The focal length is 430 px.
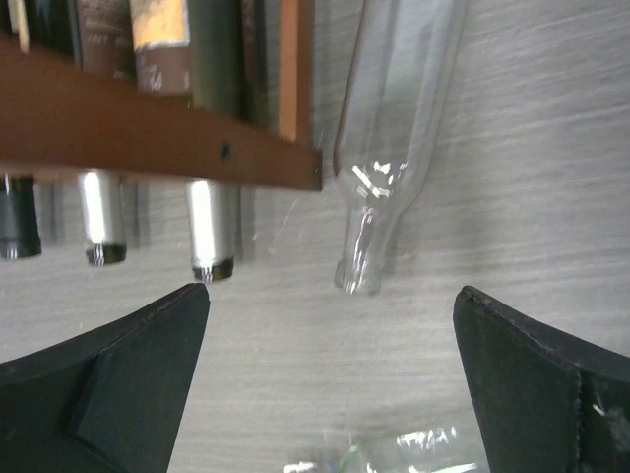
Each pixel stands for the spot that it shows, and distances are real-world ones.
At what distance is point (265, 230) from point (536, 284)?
18.9 centimetres

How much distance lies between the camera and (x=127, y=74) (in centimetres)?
30.3

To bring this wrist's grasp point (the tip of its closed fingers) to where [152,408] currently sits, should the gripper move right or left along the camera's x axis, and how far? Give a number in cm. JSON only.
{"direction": "left", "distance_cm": 4.5}

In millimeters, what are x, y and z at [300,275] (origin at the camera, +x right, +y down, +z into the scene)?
(-10, 28, 312)

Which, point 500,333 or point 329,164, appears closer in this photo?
point 500,333

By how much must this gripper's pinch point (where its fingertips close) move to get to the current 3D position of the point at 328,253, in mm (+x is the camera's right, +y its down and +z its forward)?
(5, -8, 154)

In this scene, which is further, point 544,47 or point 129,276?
point 129,276

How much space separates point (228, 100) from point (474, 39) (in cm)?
15.5

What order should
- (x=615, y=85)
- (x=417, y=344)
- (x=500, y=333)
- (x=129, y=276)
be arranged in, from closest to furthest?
(x=500, y=333), (x=615, y=85), (x=417, y=344), (x=129, y=276)

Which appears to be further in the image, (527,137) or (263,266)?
(263,266)

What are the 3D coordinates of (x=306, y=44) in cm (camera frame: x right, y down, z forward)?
(-0.5, -12.1, 27.0)

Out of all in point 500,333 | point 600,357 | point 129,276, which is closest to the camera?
point 600,357

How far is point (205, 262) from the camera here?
0.957 feet

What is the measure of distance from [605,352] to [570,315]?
0.192 m

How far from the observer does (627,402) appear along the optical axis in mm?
59

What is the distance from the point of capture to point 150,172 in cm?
14.9

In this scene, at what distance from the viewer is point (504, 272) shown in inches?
10.29

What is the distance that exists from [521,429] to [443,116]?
0.705 feet

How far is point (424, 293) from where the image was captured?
28.0 centimetres

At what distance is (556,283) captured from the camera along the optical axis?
251mm

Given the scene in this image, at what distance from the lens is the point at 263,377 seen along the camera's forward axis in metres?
0.330

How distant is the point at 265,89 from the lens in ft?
1.021

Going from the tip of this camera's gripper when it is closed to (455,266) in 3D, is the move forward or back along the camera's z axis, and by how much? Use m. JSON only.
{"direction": "forward", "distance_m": 0.123}

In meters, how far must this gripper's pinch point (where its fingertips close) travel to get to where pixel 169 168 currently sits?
0.073

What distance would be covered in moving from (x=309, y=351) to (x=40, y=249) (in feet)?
0.831

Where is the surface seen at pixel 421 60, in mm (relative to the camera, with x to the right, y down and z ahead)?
(69, -112, 270)

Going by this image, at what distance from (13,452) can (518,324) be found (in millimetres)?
101
